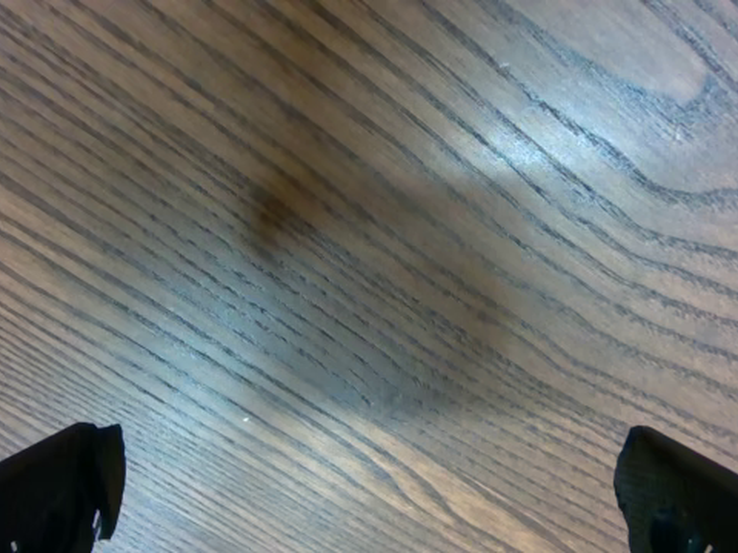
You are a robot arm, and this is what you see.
Q1. From this vantage point, how far off is the spot at 65,512?
A: 11.7 cm
B: 3.8 cm
C: 8.0 cm
D: 5.5 cm
A1. C

Q2. From this vantage point, how far off is the spot at 259,438?
A: 7.1 cm
B: 33.3 cm
C: 71.8 cm
D: 15.4 cm
A2. D

Q3. From this vantage point, how far off is the spot at 512,412?
A: 14.8 cm
B: 7.3 cm
C: 30.0 cm
D: 60.8 cm
A3. A

Q4. From this vantage point, how far off is the spot at 342,45?
A: 24.1 cm
B: 11.5 cm
A4. B

Q5. From this vantage point, how far off is the spot at 171,54?
A: 6.2 cm
B: 11.6 cm
A5. B

Q6. From this vantage point, how far off is the spot at 618,183?
A: 12.4 cm
B: 6.2 cm
C: 3.1 cm
A6. A

Q7. In three-dimensional space, how far apart are the spot at 171,54 and the spot at 259,438?
A: 11.1 cm
B: 6.0 cm
A7. A

Q8. distance camera the spot at 426,99
A: 8.2 cm
B: 11.9 cm
C: 17.1 cm
A8. B

